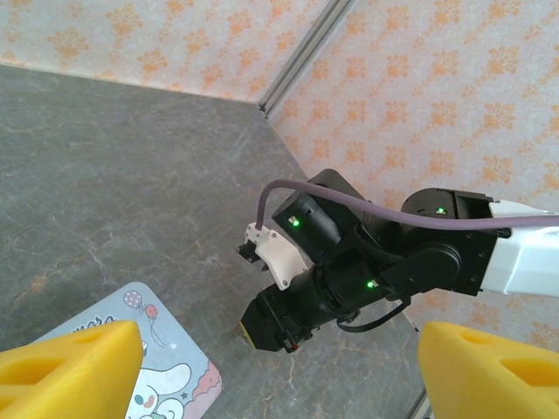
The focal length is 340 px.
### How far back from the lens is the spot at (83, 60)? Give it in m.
Around 0.568 m.

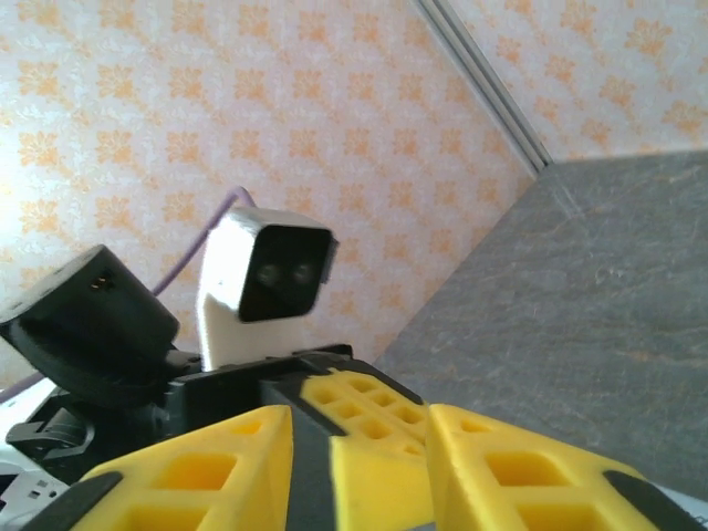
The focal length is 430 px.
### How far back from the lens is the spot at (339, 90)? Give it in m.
Around 0.729 m.

